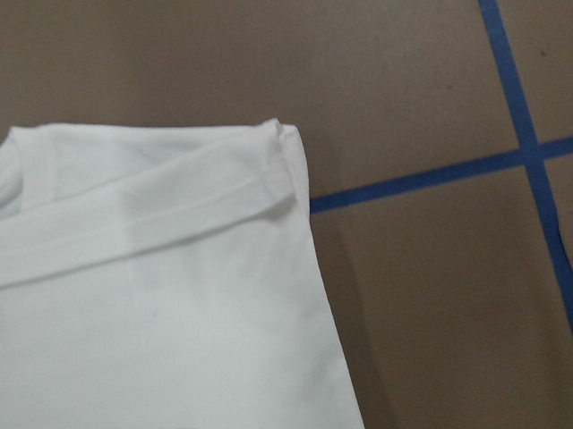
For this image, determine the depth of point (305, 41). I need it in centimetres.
25.8 centimetres
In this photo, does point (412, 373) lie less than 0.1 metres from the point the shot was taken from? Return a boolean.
false
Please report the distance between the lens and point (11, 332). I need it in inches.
10.9 inches
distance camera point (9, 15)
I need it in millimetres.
303 millimetres
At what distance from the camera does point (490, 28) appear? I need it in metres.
0.238 metres
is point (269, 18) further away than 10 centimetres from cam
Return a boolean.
true
